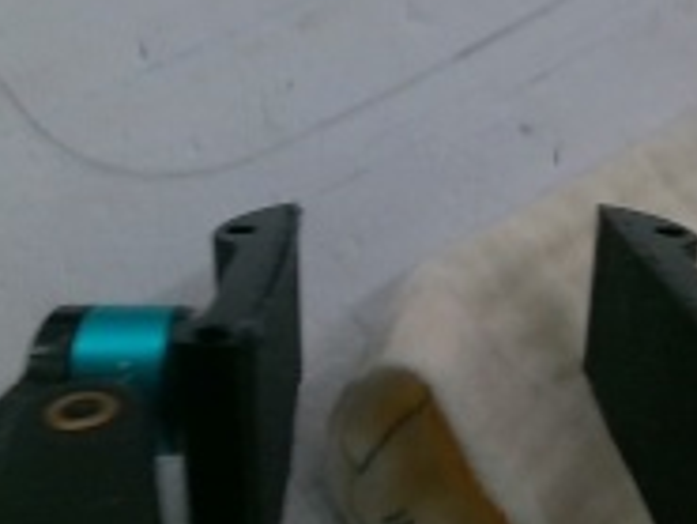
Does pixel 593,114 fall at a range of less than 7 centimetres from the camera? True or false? false
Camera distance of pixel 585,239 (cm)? roughly 12.5 centimetres
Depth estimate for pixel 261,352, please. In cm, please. roughly 7.5 centimetres
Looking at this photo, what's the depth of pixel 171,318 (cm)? roughly 8.2 centimetres
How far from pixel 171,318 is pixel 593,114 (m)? roughly 0.090 metres
